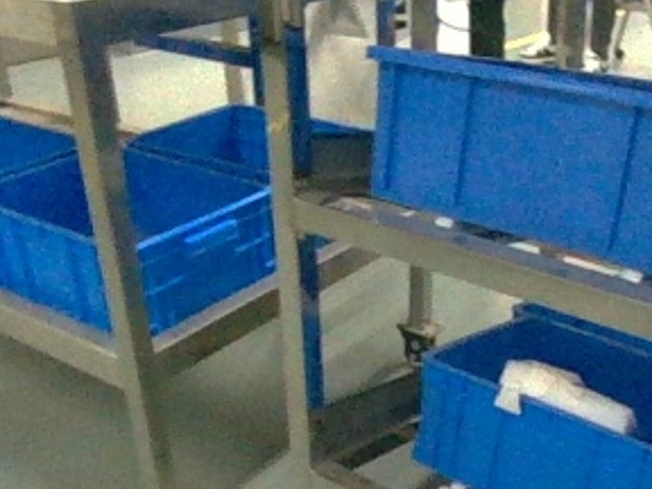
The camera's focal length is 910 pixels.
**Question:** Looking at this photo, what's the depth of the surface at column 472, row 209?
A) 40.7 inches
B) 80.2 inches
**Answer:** A)

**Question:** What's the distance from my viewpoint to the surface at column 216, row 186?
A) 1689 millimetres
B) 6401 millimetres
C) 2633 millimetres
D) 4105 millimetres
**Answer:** A)

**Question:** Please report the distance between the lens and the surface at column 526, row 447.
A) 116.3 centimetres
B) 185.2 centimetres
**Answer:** A)

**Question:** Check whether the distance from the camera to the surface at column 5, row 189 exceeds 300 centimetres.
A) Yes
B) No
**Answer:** B)

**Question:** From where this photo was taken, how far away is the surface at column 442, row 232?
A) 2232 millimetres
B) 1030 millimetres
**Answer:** B)

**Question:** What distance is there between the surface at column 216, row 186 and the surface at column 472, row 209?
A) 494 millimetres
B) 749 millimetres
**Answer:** B)

